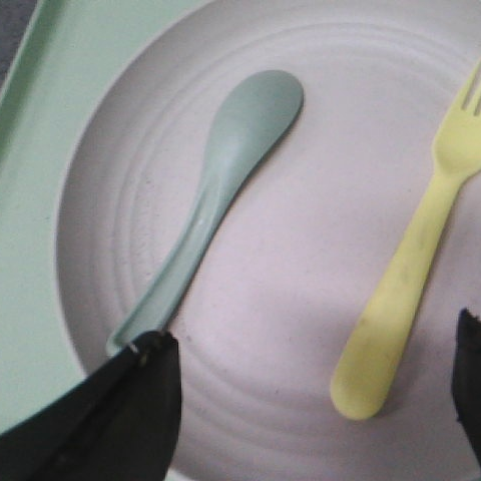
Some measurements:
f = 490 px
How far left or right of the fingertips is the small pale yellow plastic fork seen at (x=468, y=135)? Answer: 69 mm right.
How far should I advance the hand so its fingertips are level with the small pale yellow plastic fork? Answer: 121 mm.
